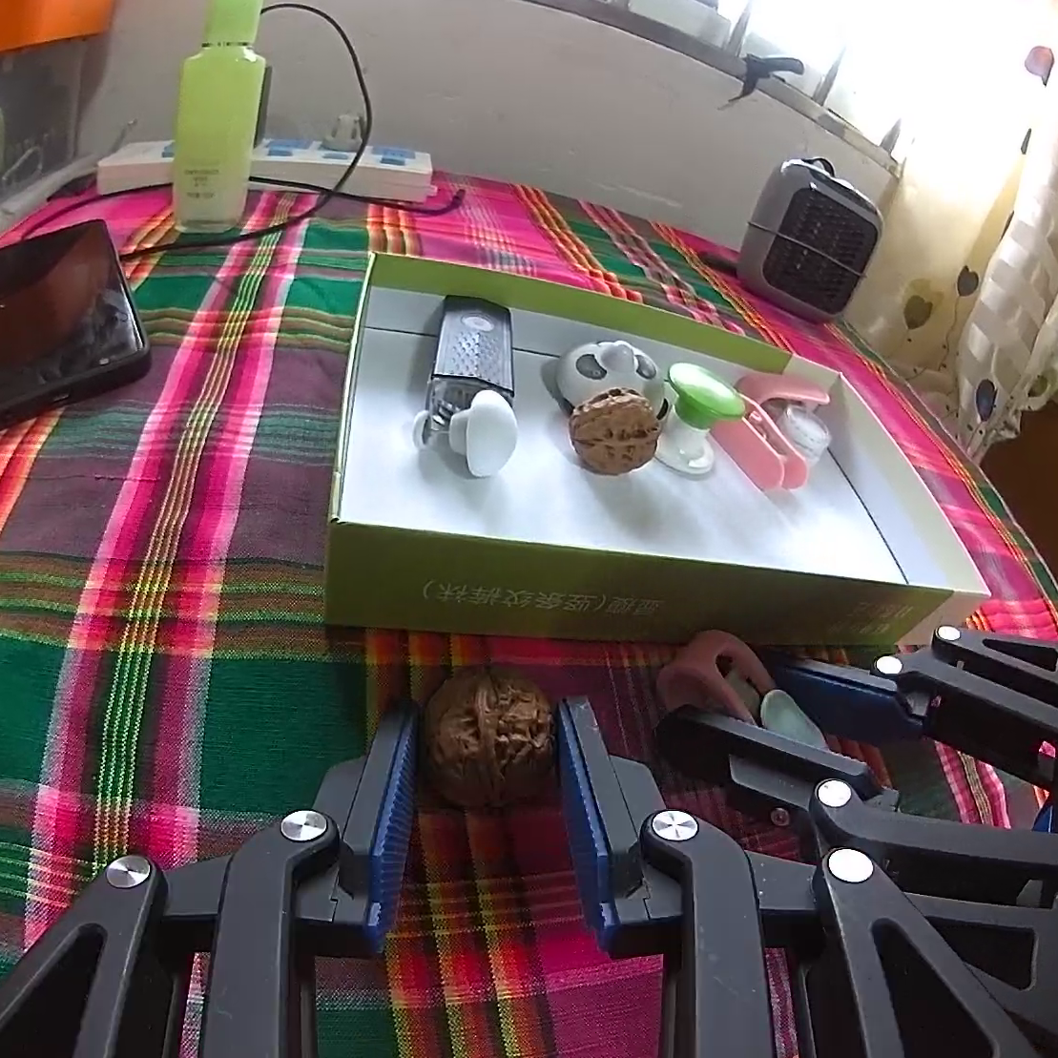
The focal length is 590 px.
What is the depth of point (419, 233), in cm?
31.7
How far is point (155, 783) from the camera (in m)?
0.10
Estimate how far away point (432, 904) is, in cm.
10.4
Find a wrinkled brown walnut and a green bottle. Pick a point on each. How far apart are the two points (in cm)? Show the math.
Wrinkled brown walnut: pixel (487, 753), depth ≈ 10.6 cm
Green bottle: pixel (217, 94), depth ≈ 20.9 cm
Offset across the image ≈ 31.3 cm
Depth offset = 20.9 - 10.6 = 10.3 cm
Straight-line distance = √(offset across the image² + depth offset²) = √(31.3² + 10.3²) = 33.0 cm
